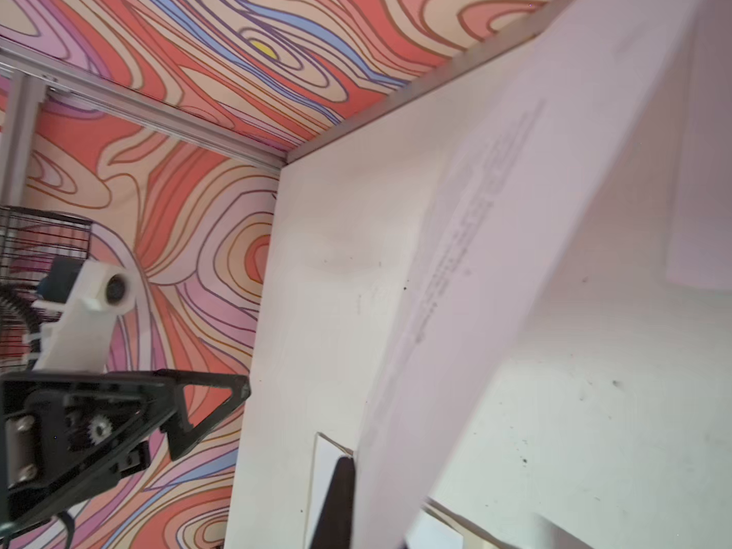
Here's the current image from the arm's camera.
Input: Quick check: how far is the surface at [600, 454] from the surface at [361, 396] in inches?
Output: About 8.6 inches
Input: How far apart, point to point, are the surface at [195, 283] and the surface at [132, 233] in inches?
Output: About 5.0 inches
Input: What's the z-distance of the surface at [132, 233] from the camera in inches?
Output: About 22.3 inches
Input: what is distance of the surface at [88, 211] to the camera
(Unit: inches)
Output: About 20.9 inches
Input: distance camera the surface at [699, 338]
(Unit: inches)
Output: About 6.7 inches
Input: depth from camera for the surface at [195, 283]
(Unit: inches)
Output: About 24.6 inches
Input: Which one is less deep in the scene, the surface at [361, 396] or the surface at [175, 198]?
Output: The surface at [361, 396]
